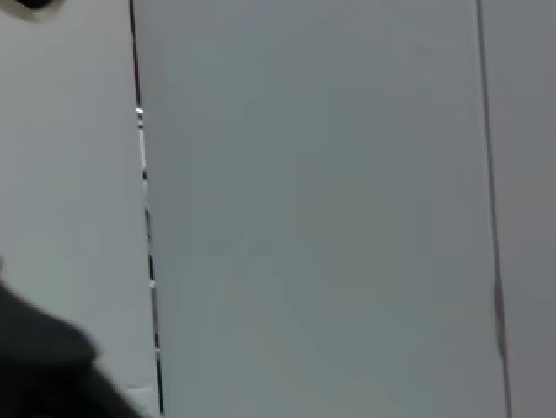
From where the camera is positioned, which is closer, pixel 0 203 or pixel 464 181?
pixel 464 181

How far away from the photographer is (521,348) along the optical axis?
0.641m

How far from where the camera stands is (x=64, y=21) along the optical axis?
3.118ft

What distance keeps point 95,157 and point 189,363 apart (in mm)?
211

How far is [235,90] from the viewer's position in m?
0.864

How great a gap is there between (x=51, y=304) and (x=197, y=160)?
18.6 centimetres

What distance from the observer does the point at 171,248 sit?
945 mm

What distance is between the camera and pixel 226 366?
88.0 cm

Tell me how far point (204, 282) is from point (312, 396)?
16.7 centimetres

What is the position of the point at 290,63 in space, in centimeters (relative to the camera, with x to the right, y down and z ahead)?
(1.0, -11.3, 80.7)

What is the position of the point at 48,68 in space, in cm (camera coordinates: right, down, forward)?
(-21.0, -12.8, 93.6)

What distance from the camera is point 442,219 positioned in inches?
27.13

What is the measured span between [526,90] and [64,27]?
1.562ft

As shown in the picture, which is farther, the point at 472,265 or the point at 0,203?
the point at 0,203

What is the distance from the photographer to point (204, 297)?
905 mm

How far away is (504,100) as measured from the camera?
65.1 centimetres

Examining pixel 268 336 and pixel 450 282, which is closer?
pixel 450 282

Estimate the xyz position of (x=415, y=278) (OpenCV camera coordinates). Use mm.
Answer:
(95, 48, 709)

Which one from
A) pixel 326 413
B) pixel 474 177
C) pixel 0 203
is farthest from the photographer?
pixel 0 203

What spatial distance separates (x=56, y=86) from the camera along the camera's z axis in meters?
0.938

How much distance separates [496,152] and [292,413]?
28.2 centimetres

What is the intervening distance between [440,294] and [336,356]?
0.117 metres

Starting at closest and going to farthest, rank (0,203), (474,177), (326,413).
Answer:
(474,177) → (326,413) → (0,203)
